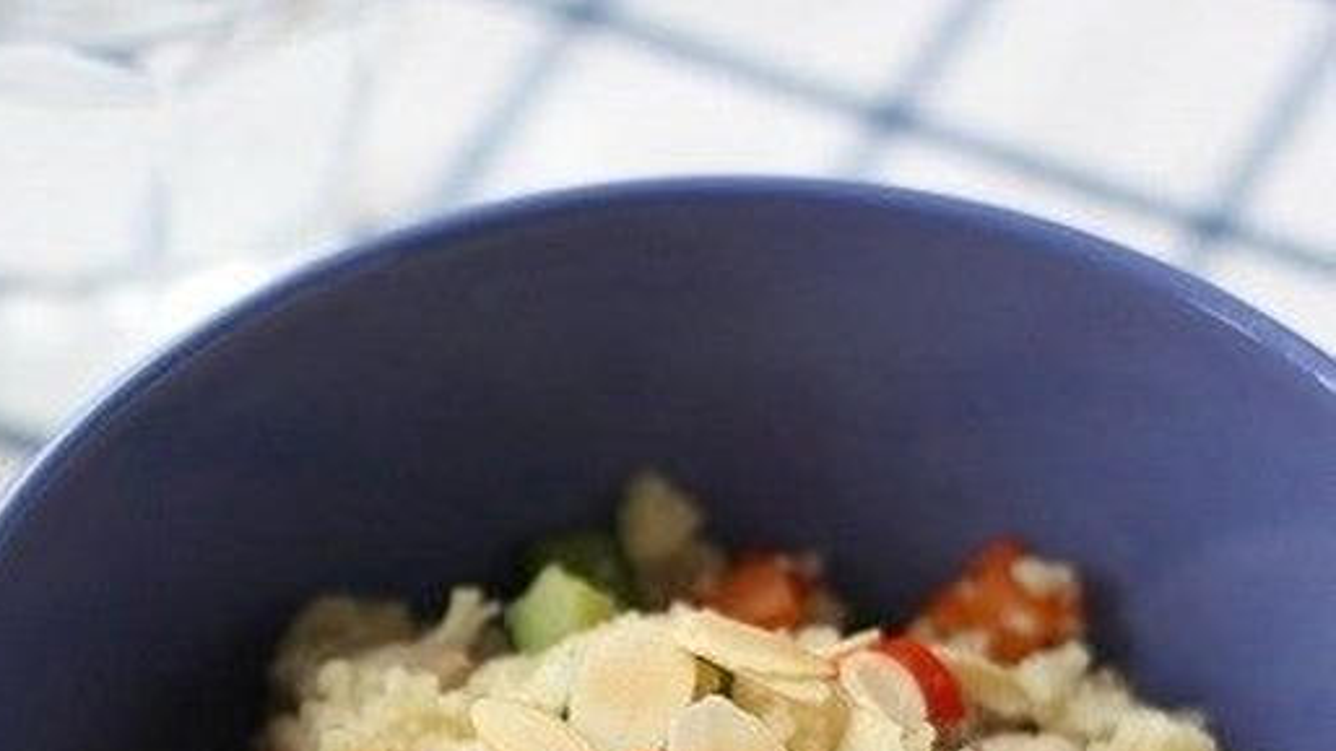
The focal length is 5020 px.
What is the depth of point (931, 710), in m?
0.425
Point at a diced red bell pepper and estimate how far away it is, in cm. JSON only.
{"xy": [1004, 606], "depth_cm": 44.8}
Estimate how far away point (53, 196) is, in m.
0.520
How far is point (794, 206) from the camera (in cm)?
44.0
